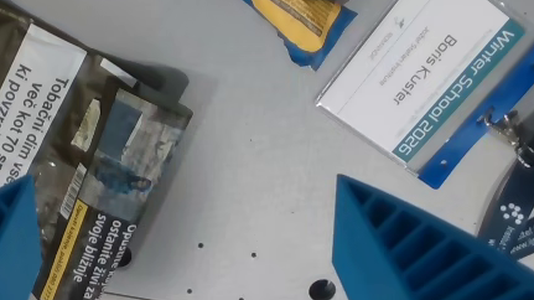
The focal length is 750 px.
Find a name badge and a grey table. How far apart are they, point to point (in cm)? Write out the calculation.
Name badge: pixel (421, 57), depth ≈ 44.1 cm
Grey table: pixel (260, 200), depth ≈ 48.1 cm
Difference across the image ≈ 12.3 cm
Depth difference = 48.1 - 44.1 = 4.0 cm
Straight-line distance = sqrt(difference across the image^2 + depth difference^2) = sqrt(12.3^2 + 4.0^2) = 12.9 cm
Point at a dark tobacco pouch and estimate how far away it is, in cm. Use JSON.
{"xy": [37, 163], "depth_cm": 46.9}
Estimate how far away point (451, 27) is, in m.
0.43
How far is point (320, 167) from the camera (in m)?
0.47
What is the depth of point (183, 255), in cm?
49.9
